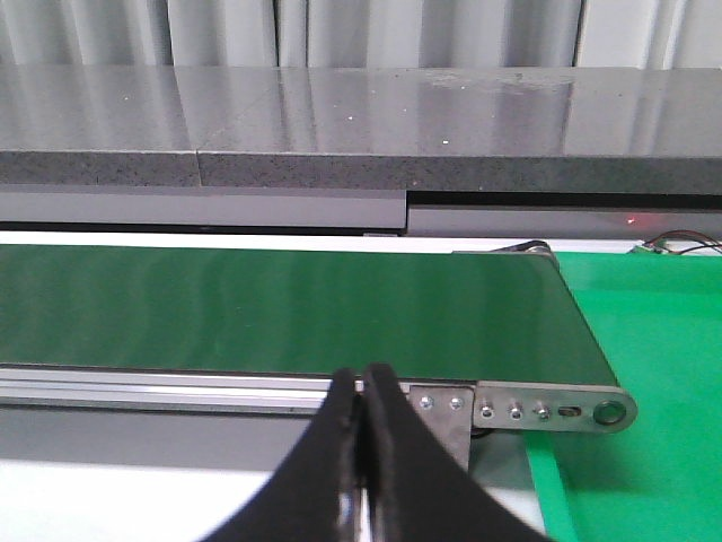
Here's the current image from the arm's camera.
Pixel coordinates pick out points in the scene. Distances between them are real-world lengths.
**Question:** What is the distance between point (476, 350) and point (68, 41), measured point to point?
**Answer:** 115.6 cm

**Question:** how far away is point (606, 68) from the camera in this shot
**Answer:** 106.8 cm

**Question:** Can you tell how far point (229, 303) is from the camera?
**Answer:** 36.6 cm

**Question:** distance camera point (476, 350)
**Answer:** 31.8 cm

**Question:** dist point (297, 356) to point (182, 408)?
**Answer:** 7.1 cm

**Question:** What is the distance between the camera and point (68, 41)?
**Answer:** 113.5 cm

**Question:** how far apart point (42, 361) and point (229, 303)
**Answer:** 11.0 cm

